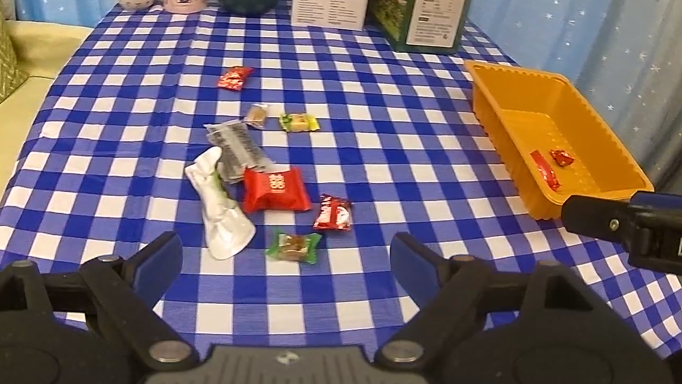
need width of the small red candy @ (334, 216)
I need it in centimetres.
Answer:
Around 3.0 cm, I'd say.
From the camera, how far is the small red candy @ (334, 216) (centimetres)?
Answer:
Approximately 35.8 cm.
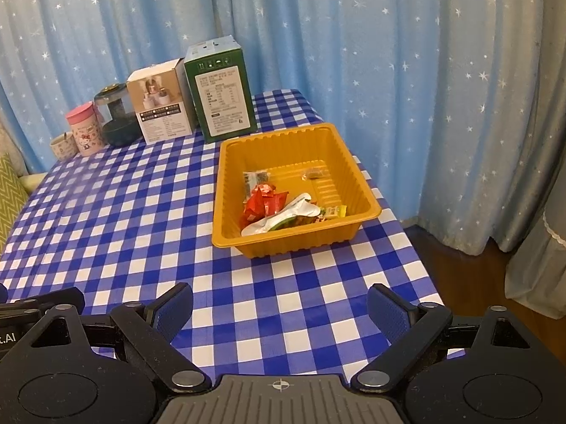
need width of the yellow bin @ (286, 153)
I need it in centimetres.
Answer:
Around 21.3 cm, I'd say.
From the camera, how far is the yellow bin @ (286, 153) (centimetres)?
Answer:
Approximately 58.4 cm.
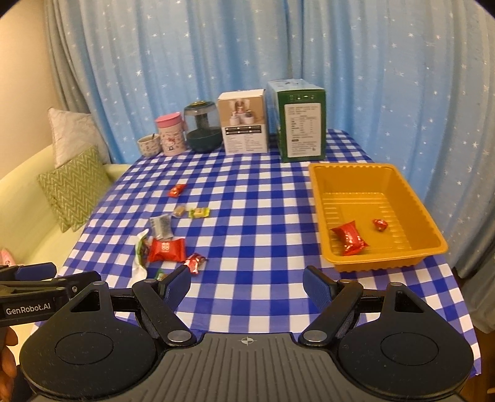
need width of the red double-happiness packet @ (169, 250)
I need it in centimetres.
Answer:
Around 3.6 cm, I'd say.
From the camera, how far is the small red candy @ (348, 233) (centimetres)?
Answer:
Approximately 35.8 cm.
